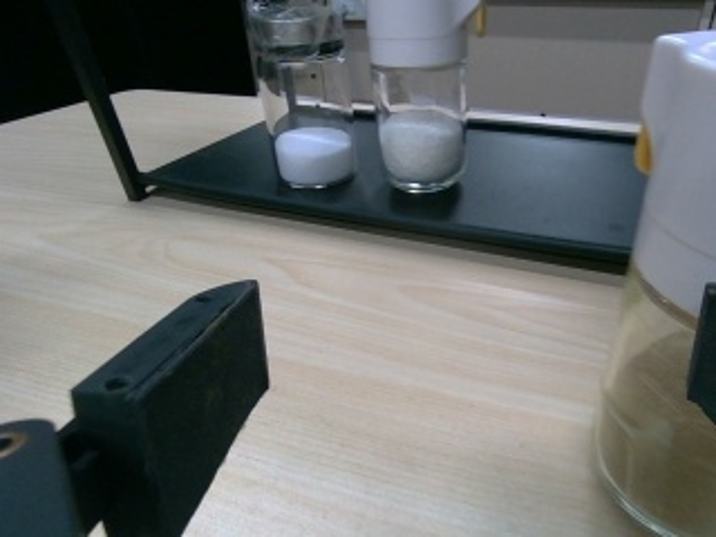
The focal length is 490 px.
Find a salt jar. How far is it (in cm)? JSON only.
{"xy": [294, 27], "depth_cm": 28.2}
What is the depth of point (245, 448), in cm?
17.2
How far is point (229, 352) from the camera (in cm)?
8.1
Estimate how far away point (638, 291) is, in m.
0.106
